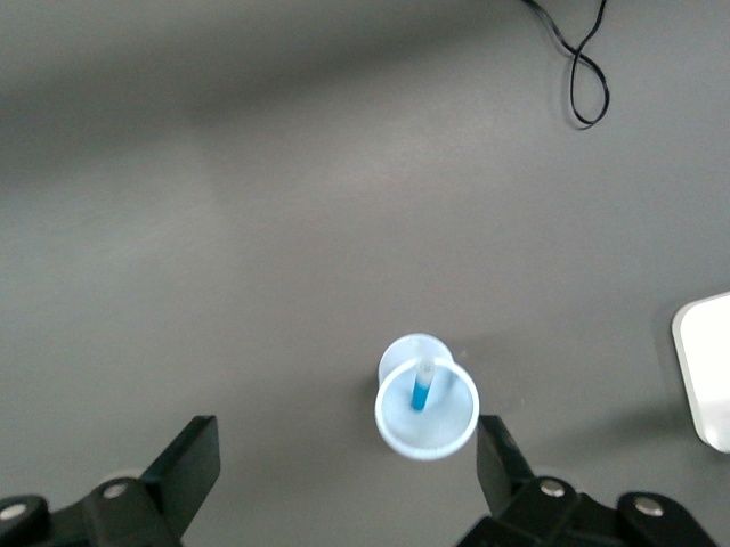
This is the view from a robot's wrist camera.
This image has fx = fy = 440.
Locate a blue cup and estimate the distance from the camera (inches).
(427, 424), 17.4 in
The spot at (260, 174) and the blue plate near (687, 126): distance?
I can't find the blue plate in this picture.
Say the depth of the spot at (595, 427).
19.1 in
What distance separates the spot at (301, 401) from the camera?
18.7 in
